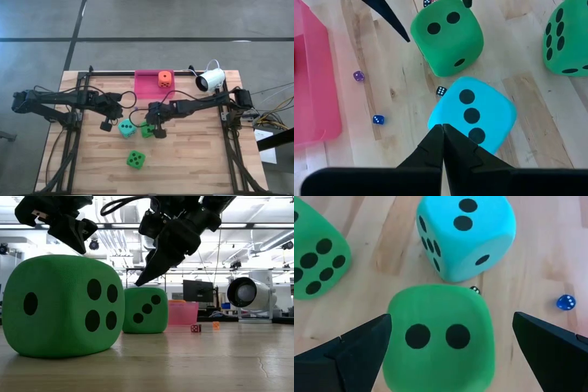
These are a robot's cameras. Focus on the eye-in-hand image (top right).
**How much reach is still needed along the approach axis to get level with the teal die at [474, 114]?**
roughly 0.074 m

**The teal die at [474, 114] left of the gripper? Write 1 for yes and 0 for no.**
0

